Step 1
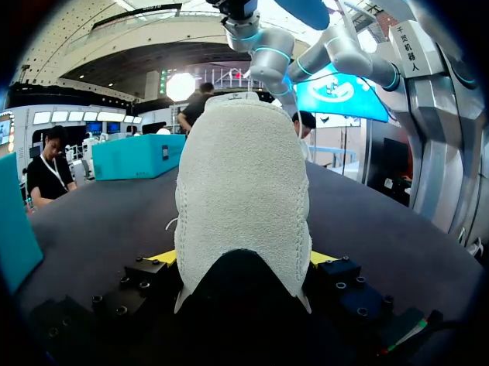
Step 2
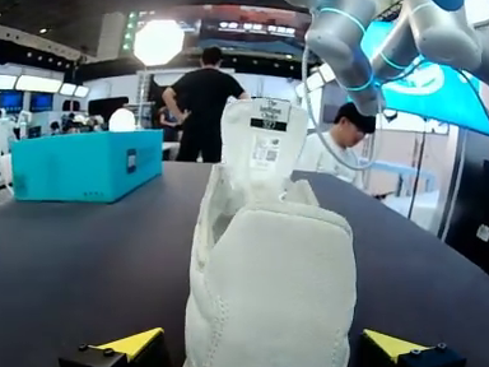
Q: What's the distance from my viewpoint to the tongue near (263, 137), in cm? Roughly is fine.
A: 23 centimeters
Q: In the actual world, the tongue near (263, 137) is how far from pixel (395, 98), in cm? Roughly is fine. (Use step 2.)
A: 162 centimeters
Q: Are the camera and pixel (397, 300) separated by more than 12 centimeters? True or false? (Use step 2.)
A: true
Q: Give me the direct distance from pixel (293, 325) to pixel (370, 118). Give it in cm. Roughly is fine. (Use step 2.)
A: 157 centimeters
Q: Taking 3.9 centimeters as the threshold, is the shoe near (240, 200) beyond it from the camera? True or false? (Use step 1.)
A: true
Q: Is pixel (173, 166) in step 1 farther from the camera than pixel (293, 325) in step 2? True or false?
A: true
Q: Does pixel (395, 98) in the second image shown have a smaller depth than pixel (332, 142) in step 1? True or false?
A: true
